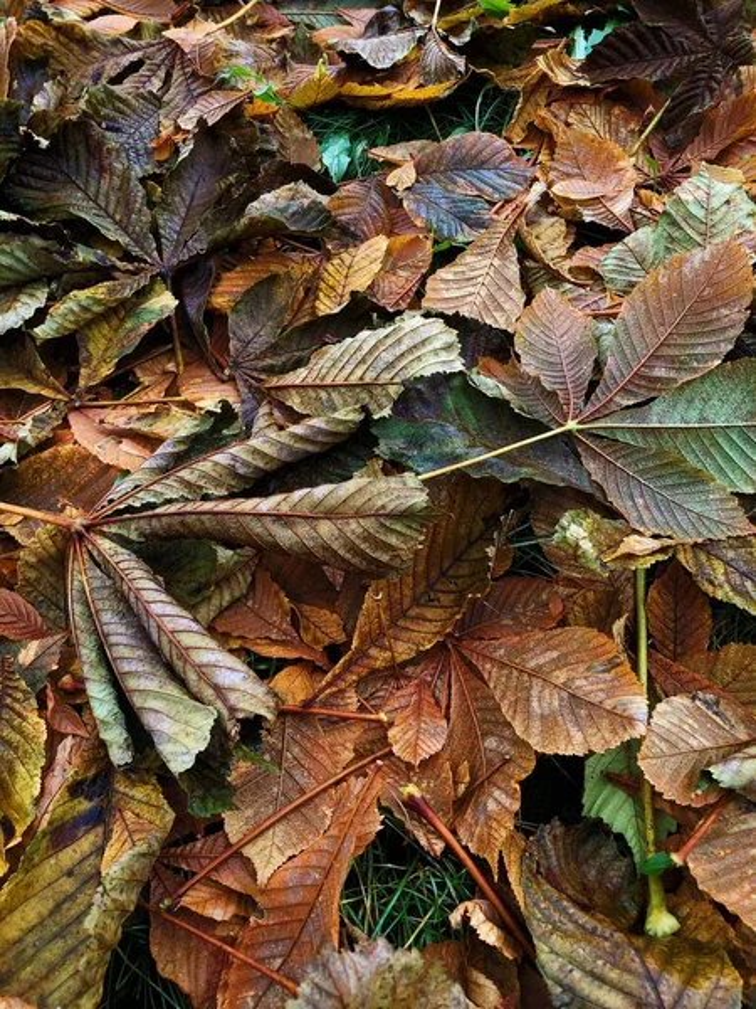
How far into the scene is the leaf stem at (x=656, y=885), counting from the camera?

Its depth is about 591mm.

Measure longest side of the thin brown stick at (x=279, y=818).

Maybe 116mm.

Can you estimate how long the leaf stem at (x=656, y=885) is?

close to 148mm

